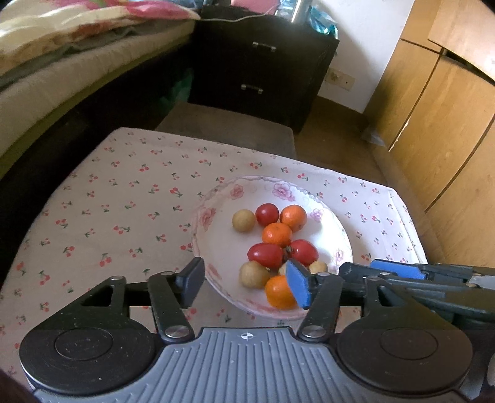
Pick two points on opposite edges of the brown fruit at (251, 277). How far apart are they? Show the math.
True size ≈ 2.7 cm
Edges: (245, 287), (260, 264)
Size in the image = √((260 - 245)² + (287 - 264)²) = 27 px
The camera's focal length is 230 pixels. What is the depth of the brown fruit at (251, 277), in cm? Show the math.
Depth = focal length · true size / size in the image = 230 · 2.7 / 27 = 23.0 cm
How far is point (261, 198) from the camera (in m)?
0.302
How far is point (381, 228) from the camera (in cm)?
34.2
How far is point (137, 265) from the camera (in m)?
0.213
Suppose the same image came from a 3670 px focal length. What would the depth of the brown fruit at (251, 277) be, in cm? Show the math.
Depth = focal length · true size / size in the image = 3670 · 2.7 / 27 = 367.0 cm
